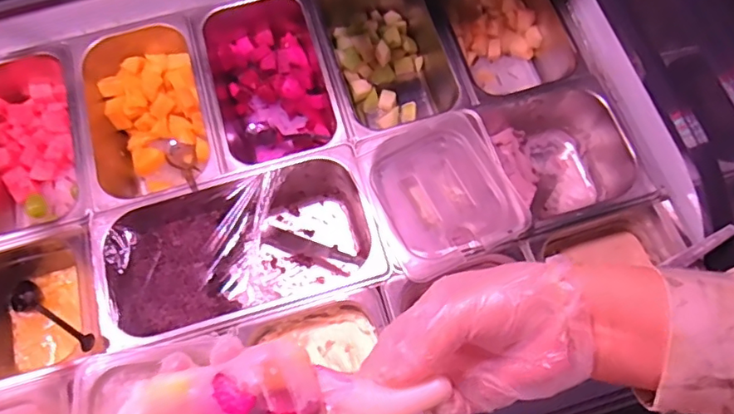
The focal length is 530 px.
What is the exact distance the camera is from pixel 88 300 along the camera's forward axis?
613 mm

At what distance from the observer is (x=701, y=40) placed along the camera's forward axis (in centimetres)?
55.5

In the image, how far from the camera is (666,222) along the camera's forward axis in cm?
62.6

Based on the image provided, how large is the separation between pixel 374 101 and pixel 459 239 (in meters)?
0.270

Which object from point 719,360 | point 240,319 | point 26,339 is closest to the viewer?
point 719,360

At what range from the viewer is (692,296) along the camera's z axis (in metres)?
0.286

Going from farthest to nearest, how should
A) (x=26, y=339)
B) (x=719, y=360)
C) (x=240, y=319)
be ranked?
(x=26, y=339) > (x=240, y=319) > (x=719, y=360)

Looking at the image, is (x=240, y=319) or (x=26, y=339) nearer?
(x=240, y=319)

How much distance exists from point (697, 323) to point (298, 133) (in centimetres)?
58.1

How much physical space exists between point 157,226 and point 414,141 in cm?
33.5

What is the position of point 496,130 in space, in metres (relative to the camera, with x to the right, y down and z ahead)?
(0.177, -0.104, 0.725)

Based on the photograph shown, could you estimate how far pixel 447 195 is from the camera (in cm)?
63.3

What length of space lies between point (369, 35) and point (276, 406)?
0.619m

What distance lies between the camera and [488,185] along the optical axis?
2.060 ft

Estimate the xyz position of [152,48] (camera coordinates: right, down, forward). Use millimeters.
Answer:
(-309, -227, 766)

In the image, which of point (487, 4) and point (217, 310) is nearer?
point (217, 310)

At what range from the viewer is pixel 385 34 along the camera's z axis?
779mm

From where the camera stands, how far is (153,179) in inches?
29.44

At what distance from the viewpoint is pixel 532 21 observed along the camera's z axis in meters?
0.759

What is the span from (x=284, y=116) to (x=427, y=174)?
10.17 inches

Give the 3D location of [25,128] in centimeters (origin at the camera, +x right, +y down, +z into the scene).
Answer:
(-48.5, -11.1, 75.6)

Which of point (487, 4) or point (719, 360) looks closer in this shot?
point (719, 360)

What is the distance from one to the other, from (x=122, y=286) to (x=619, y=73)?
65.7 cm
